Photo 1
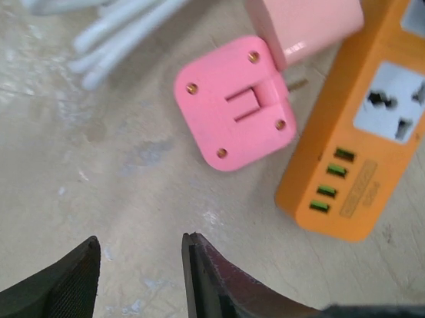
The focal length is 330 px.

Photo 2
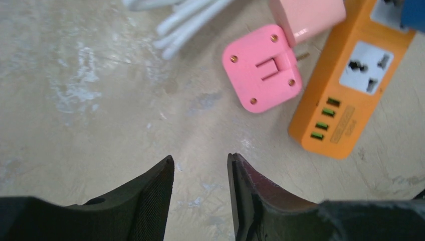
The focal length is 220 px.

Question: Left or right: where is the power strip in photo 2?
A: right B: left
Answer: A

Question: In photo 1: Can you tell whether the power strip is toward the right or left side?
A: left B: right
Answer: B

